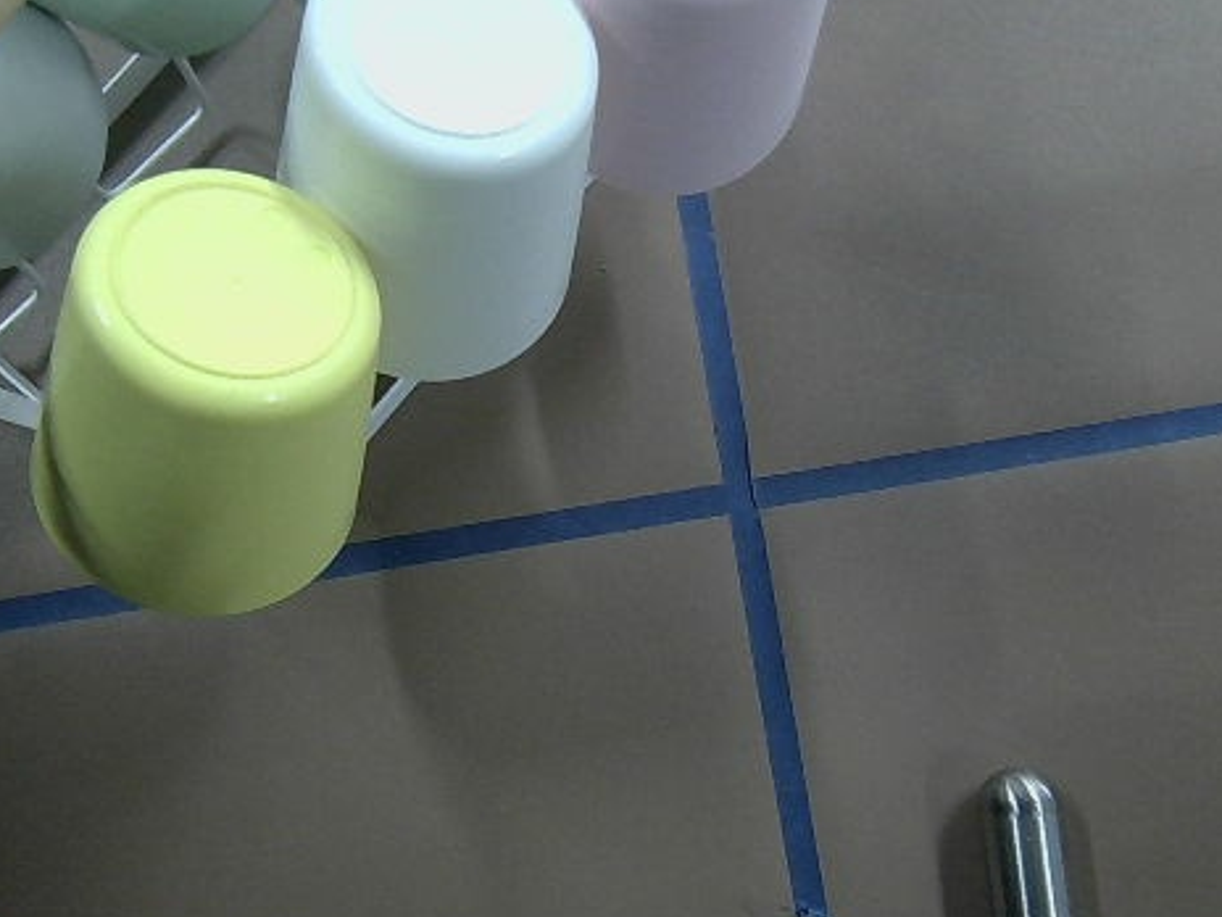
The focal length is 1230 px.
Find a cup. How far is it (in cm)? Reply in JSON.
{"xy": [201, 444], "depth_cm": 23.3}
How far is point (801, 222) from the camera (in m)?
0.389
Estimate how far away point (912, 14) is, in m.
0.392
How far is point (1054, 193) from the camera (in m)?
0.391
